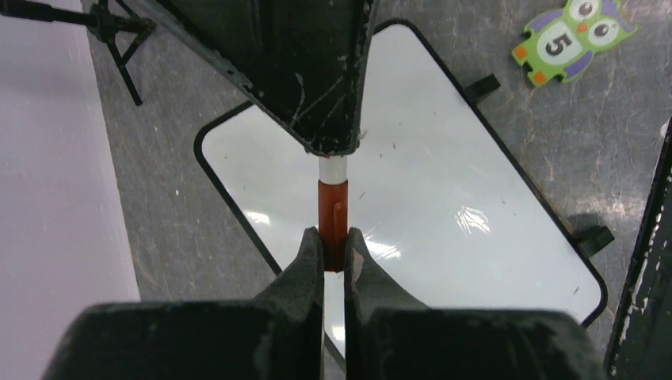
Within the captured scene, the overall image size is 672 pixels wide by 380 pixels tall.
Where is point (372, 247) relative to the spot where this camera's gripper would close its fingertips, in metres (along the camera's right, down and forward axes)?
(0.025, 0.023, 0.104)

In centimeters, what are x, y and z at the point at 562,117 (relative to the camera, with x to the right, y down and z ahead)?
(18.3, -6.1, 28.1)

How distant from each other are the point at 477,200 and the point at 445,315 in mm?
260

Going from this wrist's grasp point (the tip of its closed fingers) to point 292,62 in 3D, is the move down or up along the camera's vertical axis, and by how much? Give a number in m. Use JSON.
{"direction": "up", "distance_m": 0.047}

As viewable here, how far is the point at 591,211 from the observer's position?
290 mm

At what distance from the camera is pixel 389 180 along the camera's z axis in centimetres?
26.4

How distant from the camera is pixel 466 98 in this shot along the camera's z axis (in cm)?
28.4

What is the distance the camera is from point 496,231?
0.271 meters

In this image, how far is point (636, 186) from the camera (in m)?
0.272

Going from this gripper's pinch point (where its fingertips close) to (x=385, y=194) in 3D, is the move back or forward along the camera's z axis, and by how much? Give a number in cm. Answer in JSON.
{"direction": "forward", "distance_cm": 11.3}

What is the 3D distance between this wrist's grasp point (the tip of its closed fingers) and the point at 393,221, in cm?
11.7

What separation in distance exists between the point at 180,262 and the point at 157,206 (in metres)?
0.099

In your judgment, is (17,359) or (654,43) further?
(17,359)

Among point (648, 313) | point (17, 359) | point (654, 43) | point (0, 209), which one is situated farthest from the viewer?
point (17, 359)

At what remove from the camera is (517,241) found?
0.895 ft

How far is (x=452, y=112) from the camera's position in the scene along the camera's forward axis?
28.4 centimetres

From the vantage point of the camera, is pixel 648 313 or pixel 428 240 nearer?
pixel 428 240

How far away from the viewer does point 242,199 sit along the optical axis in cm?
24.4

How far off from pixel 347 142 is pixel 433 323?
6.6 centimetres

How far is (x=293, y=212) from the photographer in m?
0.249

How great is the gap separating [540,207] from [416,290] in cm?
12.8

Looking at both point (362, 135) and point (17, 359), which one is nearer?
point (362, 135)

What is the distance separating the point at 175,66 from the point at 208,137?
270 mm

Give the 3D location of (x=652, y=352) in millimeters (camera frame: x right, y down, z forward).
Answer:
(272, 142, 298)

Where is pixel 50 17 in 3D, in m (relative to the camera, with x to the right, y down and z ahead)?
(-0.302, -0.180, 0.352)

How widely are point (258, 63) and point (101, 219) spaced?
662mm

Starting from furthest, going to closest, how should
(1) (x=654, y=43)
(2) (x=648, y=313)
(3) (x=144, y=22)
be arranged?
1. (3) (x=144, y=22)
2. (2) (x=648, y=313)
3. (1) (x=654, y=43)
